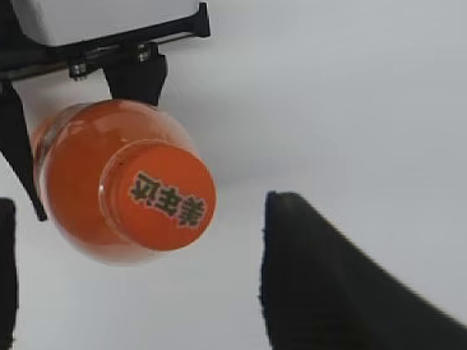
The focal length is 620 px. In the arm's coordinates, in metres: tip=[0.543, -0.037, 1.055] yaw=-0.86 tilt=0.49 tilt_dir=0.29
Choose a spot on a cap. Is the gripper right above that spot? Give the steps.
Cap: pixel (160, 192)
Going straight down, the gripper lands at: (94, 204)
Gap right in the image ≈ 0.016 m
Gap up in the image ≈ 0.005 m
Image right, in the arm's axes = (cos(yaw), sin(yaw)) = (cos(-0.86), sin(-0.86)) = (0.652, -0.758)
Image up, in the arm's axes = (-sin(yaw), cos(yaw)) = (0.758, 0.652)
Move = gap right × image right + gap up × image up = 0.016 × (0.652, -0.758) + 0.005 × (0.758, 0.652) = (0.014, -0.009) m
Goal = tip + move = (0.543, -0.037) + (0.014, -0.009) = (0.557, -0.046) m
Distance to move = √(0.014² + (-0.009)²) = 0.017 m
Lined up (within 0.02 m)? 0.017 < 0.02, so yes
